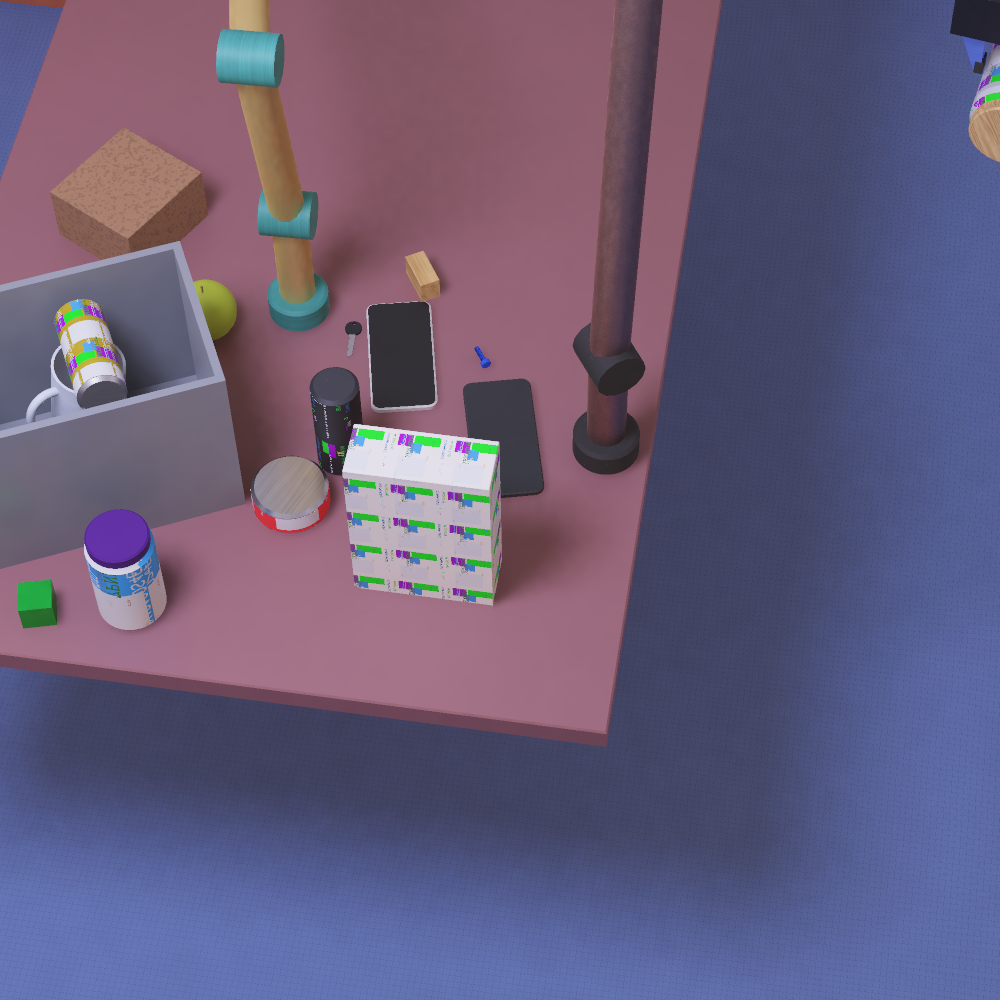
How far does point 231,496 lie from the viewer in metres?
2.786

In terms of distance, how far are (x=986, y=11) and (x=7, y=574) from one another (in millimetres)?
1184

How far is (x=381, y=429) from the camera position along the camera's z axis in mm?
2595

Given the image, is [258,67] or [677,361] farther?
[677,361]

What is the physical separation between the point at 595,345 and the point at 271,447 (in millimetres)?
411

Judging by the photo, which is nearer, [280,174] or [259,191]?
[280,174]

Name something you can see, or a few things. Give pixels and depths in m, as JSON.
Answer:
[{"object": "box", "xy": [129, 198], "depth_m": 2.965}, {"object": "block", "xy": [422, 276], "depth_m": 2.952}]

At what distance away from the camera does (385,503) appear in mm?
2599

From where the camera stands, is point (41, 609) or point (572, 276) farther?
point (572, 276)

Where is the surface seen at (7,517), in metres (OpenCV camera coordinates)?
(-0.519, 0.018, 2.692)

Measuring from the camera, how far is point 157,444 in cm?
267.4

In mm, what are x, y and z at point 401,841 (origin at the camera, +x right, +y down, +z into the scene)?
(-127, 440, 3293)

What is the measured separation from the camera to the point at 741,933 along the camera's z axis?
3.211 metres

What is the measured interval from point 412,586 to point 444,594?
3.5 cm

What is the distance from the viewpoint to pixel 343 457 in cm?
279.3

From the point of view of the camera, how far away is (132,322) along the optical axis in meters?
2.802

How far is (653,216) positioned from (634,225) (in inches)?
20.93

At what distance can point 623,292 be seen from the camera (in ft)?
8.501
